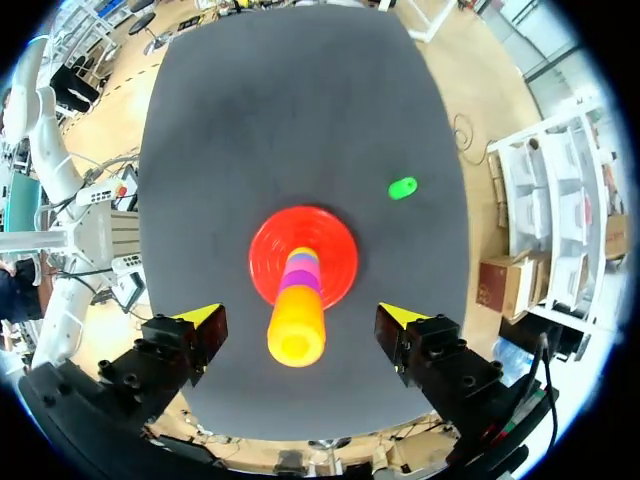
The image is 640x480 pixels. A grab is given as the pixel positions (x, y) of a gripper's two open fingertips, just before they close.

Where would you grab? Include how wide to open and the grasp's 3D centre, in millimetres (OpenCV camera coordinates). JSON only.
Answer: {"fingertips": [[257, 304], [339, 308]], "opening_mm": 62, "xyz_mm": [-8, 56, 153]}

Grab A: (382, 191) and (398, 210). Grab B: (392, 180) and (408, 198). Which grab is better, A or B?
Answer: B

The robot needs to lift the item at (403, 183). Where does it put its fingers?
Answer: [[395, 175], [406, 203]]

